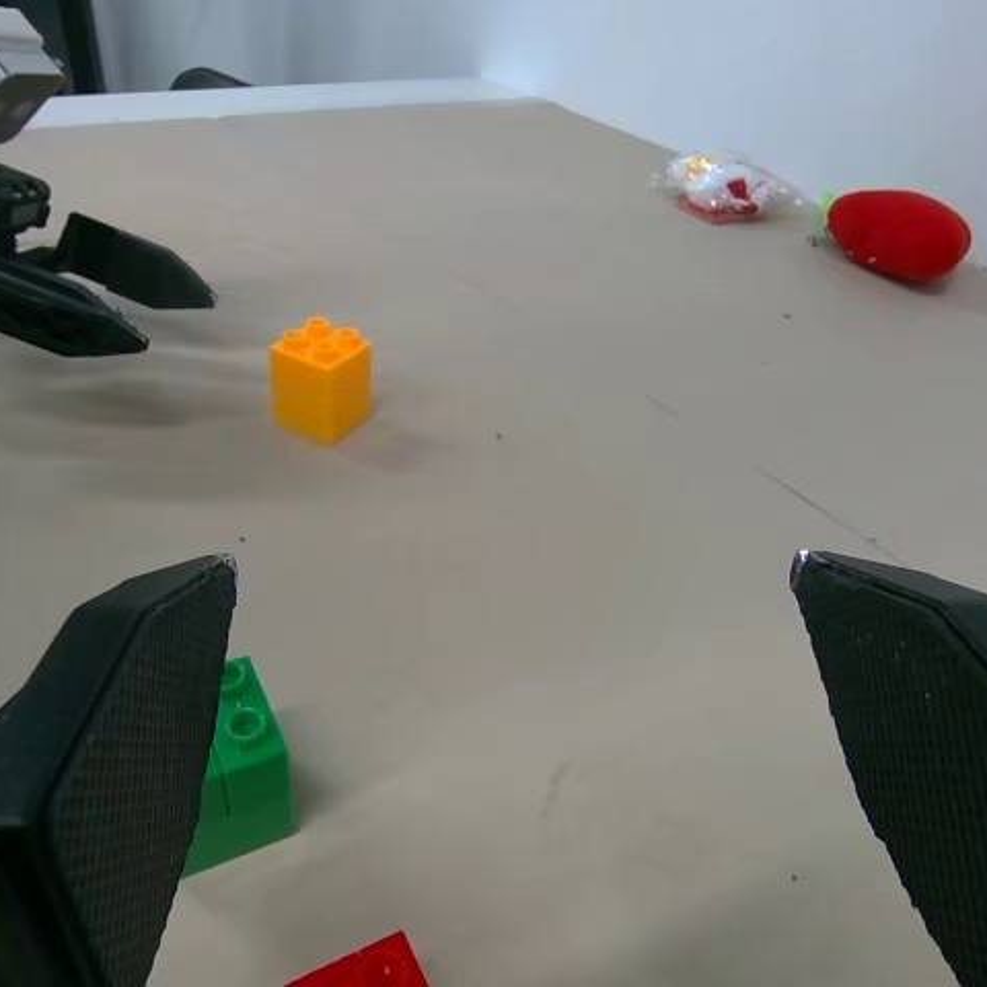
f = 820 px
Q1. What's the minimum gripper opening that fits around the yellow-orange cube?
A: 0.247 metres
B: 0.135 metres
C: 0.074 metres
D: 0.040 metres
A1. D: 0.040 metres

